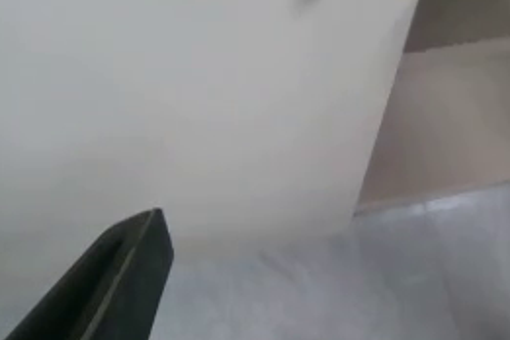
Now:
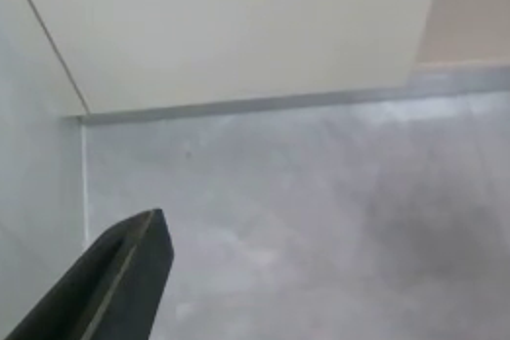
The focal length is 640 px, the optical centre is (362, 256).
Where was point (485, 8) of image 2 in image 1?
[438, 121]
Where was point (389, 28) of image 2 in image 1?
[318, 198]
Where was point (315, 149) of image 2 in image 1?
[253, 290]
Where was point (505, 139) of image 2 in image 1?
[472, 252]
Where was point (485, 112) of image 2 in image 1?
[448, 220]
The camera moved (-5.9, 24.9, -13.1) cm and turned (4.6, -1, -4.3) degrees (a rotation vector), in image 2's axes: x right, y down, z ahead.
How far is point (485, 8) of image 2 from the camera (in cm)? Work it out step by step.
Same point in image 1: (438, 121)
Lens distortion: small
With the camera's turn undone = (438, 121) rotated by (-4.6, 1, 4.3) degrees = (456, 180)
Disparity in y = 180 - 8 = 172 px
Pixels from centre = 180 - 256 = -76 px
Depth = (focal length · move down - pixels from centre · move ahead) / disparity = (640 · 24.9 - (-76) · (-13.1)) / 172 = (15936 - 995.6) / 172 = 14940.4 / 172 = 86.9 cm
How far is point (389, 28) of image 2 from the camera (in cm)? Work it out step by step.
Same point in image 1: (318, 198)
Lens distortion: small
With the camera's turn undone = (318, 198) rotated by (-4.6, 1, 4.3) degrees = (332, 247)
Disparity in y = 247 - 28 = 219 px
Pixels from centre = 247 - 256 = -9 px
Depth = (focal length · move down - pixels from centre · move ahead) / disparity = (640 · 24.9 - (-9) · (-13.1)) / 219 = (15936 - 117.9) / 219 = 15818.1 / 219 = 72.2 cm
